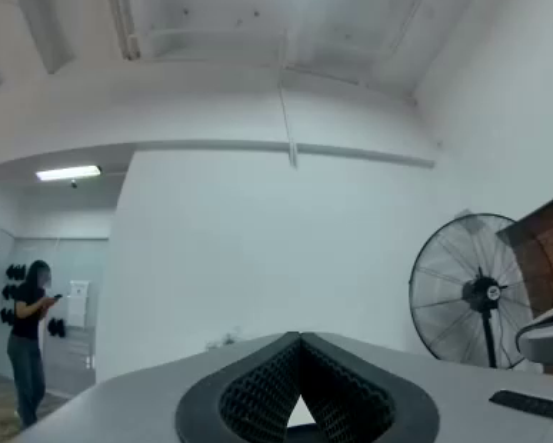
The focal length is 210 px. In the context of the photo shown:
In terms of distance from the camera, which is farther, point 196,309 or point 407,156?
point 407,156

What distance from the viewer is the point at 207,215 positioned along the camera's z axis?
115.0cm

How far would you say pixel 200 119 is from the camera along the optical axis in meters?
1.409

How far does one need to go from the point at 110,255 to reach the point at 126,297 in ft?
0.829

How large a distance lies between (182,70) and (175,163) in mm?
1116

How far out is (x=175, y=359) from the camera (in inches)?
32.12

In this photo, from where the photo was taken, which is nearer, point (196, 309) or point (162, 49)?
point (196, 309)

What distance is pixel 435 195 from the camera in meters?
1.430

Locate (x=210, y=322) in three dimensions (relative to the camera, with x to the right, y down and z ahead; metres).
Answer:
(-0.302, 0.453, 0.909)

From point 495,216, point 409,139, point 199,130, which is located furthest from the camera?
point 409,139

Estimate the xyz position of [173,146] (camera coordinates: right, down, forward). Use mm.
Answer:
(-678, -492, 1325)

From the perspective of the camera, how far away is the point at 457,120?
1.430 metres

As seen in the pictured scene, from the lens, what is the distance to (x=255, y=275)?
3.378 ft

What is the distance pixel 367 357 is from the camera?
75 mm

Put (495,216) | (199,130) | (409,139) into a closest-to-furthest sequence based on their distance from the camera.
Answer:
1. (495,216)
2. (199,130)
3. (409,139)

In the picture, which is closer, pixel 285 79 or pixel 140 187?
pixel 140 187

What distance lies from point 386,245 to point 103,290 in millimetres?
1557

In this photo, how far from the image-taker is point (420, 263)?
922 millimetres

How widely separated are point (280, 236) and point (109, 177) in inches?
123.69

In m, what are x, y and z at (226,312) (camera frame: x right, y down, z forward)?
(-0.233, 0.414, 0.937)

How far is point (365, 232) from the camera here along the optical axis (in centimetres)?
120.7

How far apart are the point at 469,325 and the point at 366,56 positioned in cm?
235.3

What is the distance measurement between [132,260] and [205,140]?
32.79 inches
